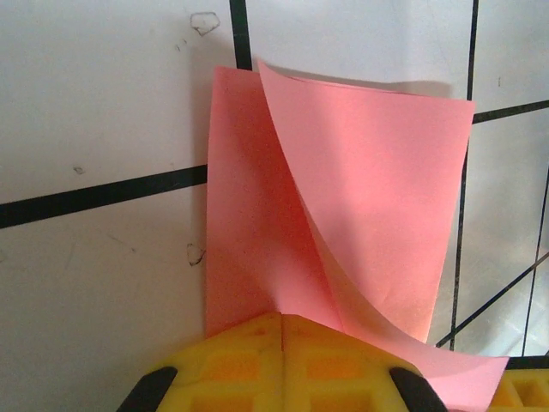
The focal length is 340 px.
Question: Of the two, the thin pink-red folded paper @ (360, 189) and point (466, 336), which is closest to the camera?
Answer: the thin pink-red folded paper @ (360, 189)

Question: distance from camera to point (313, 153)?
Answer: 8.9 centimeters

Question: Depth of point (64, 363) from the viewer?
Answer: 6.5 centimeters

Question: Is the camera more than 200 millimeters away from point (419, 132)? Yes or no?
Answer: no

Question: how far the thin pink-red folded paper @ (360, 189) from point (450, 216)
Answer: 5.6 centimeters

